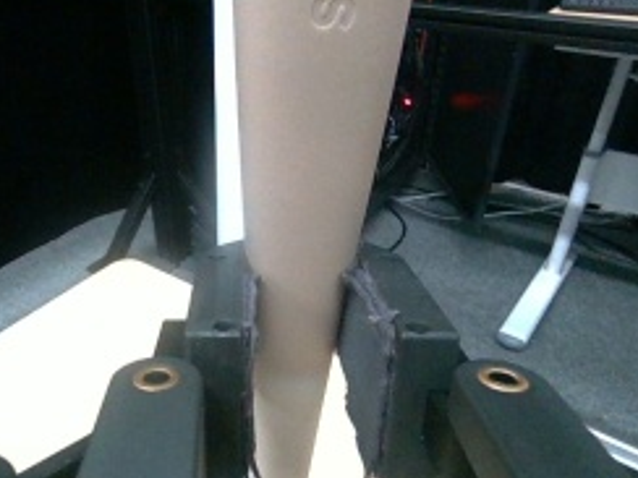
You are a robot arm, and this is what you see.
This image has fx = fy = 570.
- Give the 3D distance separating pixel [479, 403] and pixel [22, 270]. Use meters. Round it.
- Around 1.69 meters.
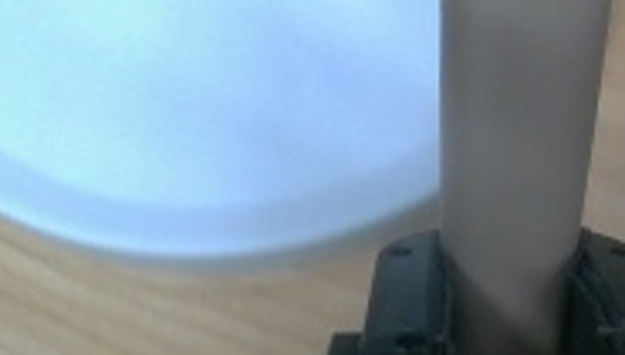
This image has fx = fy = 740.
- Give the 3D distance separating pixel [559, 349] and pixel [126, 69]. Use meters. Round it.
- Around 0.14 meters.
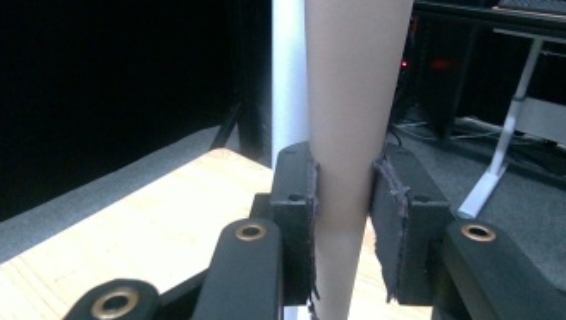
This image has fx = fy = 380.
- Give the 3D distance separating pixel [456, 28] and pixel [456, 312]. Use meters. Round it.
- Around 1.80 meters.
